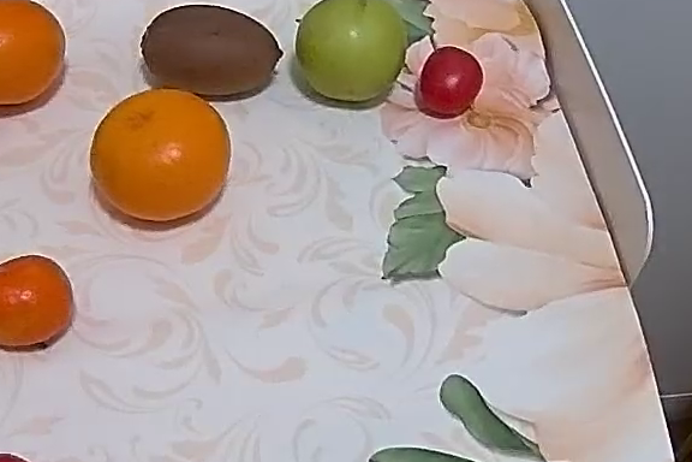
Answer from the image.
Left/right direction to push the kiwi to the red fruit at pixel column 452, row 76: right.
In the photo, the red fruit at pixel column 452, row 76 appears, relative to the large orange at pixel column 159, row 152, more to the right.
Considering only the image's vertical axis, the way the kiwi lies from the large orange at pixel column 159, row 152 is up.
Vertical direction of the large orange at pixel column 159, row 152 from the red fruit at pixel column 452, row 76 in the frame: down
